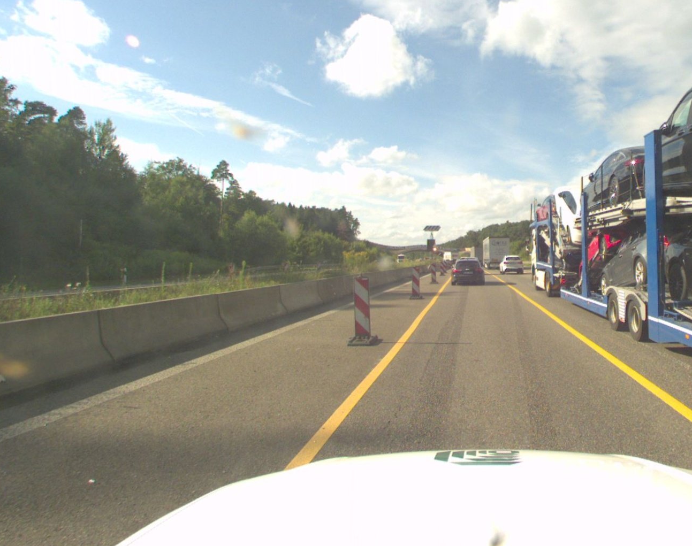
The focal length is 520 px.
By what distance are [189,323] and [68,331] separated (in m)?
2.95

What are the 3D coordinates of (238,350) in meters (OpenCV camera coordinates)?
(-1.65, 1.27, 9.49)

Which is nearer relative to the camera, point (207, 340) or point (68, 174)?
point (207, 340)

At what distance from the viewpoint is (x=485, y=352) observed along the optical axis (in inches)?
320

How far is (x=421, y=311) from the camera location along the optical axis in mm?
14672

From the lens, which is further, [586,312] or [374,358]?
[586,312]

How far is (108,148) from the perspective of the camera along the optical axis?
7174cm

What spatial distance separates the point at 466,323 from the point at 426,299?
7231 millimetres

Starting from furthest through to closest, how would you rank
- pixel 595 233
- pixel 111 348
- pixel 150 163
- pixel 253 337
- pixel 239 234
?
pixel 150 163 → pixel 239 234 → pixel 595 233 → pixel 253 337 → pixel 111 348

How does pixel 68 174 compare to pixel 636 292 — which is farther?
pixel 68 174

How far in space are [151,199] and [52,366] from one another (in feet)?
259

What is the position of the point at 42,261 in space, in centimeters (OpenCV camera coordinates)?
(-1836, -85, 3861)

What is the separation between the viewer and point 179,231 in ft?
250

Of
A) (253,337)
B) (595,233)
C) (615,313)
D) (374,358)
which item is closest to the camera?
(374,358)

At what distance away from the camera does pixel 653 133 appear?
23.3ft

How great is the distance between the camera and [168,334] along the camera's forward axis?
10.3 metres

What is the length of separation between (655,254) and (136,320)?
848 cm

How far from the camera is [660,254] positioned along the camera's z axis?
23.2ft

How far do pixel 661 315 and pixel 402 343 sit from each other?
439 cm

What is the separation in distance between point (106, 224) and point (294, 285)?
50.8 metres

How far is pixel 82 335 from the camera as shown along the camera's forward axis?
27.9ft

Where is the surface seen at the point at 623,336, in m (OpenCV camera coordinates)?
(5.28, 1.21, 9.00)

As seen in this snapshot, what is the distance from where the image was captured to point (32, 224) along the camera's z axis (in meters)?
38.5
